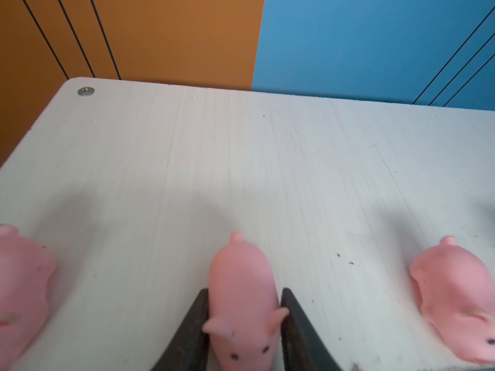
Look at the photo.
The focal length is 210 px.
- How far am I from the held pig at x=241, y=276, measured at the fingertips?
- 0.016 meters
